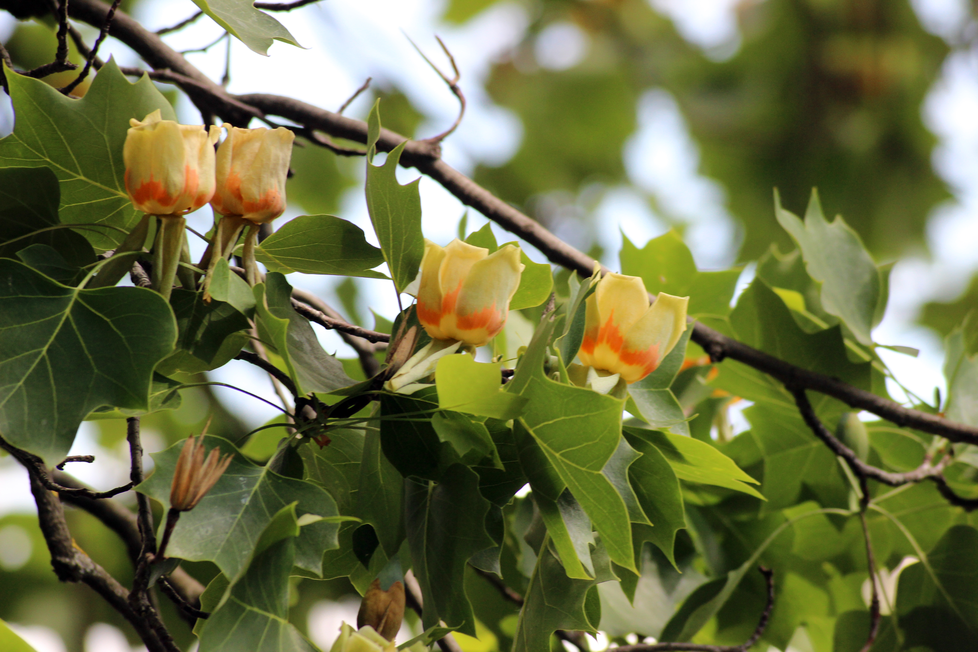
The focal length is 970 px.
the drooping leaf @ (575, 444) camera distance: 44.8 cm
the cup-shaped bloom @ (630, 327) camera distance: 49.4 cm
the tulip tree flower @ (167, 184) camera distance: 44.3 cm
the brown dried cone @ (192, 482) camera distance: 41.0 cm
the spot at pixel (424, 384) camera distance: 47.9 cm
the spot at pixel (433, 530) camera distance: 49.2 cm
